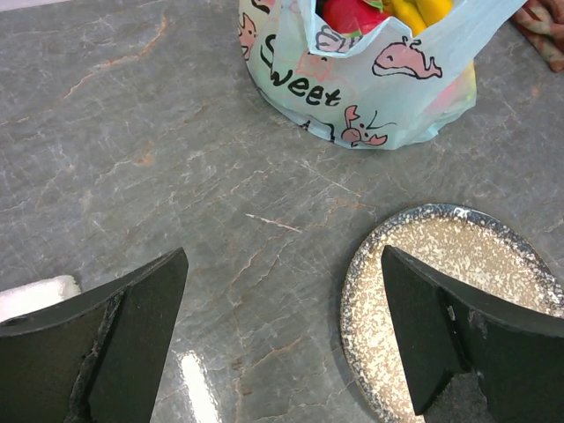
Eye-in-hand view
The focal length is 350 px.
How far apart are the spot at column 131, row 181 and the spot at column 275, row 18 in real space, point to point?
It comes to 23.4 centimetres.
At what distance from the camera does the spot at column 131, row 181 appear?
Close to 39.4 centimetres.
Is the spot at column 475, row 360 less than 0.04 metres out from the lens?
Nope
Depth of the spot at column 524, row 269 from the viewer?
That's 41.2 centimetres.
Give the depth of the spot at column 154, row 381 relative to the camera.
I'd estimate 11.5 centimetres.
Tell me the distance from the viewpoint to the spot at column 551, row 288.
It's roughly 40.3 centimetres from the lens.
